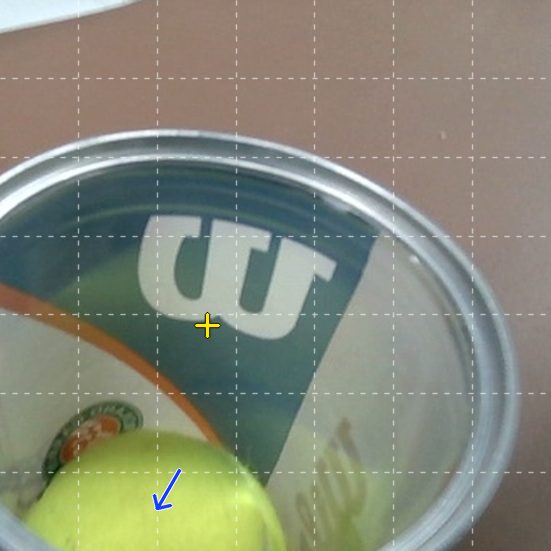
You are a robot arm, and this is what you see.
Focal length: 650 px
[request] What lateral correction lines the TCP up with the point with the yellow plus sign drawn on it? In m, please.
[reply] right by 0.014 m
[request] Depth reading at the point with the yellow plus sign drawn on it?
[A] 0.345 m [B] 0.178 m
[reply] [B] 0.178 m
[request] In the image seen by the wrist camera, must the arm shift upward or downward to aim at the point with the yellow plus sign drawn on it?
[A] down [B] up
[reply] [B] up
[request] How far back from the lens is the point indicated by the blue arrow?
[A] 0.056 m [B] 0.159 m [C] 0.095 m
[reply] [B] 0.159 m
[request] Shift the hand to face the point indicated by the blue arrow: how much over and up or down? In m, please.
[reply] right by 0.001 m and up by 0.010 m
